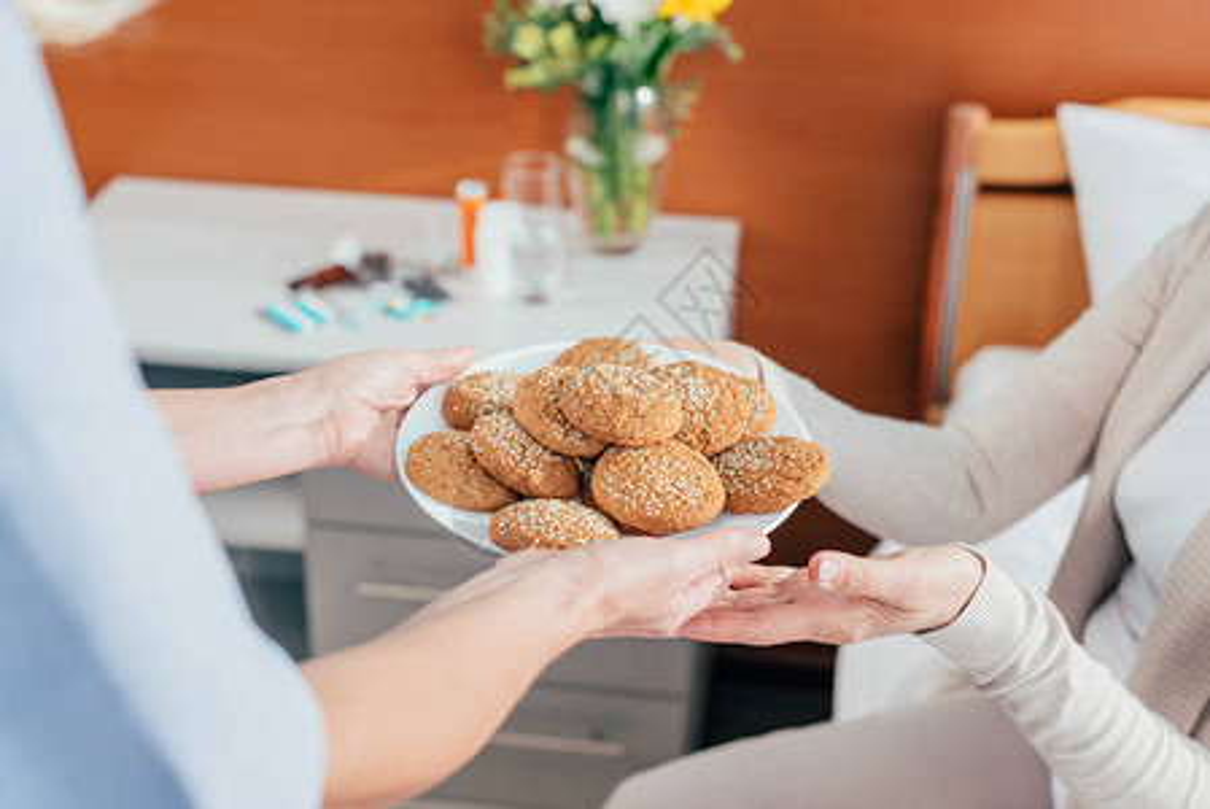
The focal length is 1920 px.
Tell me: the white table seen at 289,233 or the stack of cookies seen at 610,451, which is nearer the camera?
stack of cookies
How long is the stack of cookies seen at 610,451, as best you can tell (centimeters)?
23.5
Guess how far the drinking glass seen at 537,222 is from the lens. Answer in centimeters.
159.2
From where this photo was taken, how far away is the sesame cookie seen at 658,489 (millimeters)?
1065
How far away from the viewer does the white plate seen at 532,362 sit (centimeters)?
121.2
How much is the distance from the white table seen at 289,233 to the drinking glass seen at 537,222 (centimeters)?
23.5
